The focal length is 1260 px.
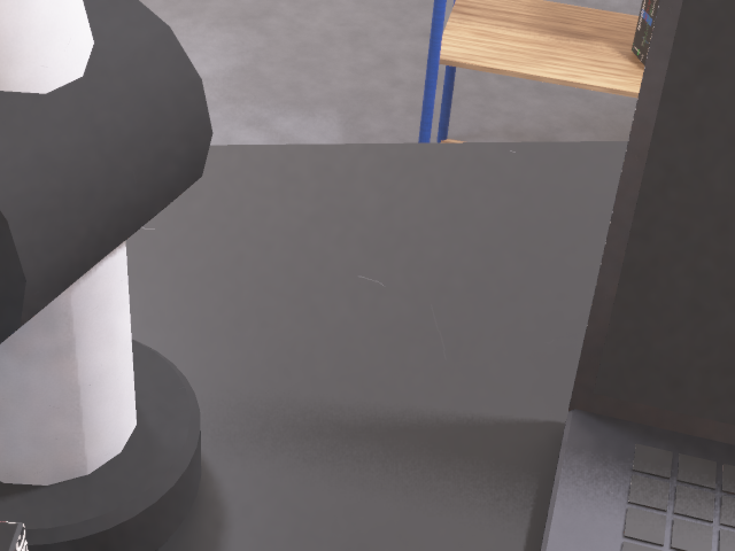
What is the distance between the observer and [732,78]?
511mm

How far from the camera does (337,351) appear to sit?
601 millimetres

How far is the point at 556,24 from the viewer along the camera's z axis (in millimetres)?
2080

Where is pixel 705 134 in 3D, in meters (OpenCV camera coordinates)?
(0.140, -0.058, 0.519)

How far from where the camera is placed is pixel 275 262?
652 mm

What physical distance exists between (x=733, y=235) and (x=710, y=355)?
54 millimetres

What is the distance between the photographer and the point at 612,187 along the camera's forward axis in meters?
0.730

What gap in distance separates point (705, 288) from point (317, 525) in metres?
0.192

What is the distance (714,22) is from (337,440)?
0.238 m

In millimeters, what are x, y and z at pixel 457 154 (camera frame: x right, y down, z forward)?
(53, -72, 747)

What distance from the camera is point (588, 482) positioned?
528mm

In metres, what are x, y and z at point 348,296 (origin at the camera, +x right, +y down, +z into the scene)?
(-0.010, 0.011, 0.634)

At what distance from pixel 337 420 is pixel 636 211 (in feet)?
0.527

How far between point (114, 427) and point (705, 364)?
0.252m

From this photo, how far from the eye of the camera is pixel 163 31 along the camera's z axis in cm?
42.9

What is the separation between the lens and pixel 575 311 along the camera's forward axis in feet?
2.091

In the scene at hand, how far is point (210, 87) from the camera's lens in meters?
2.456

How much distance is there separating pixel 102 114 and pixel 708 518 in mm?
293
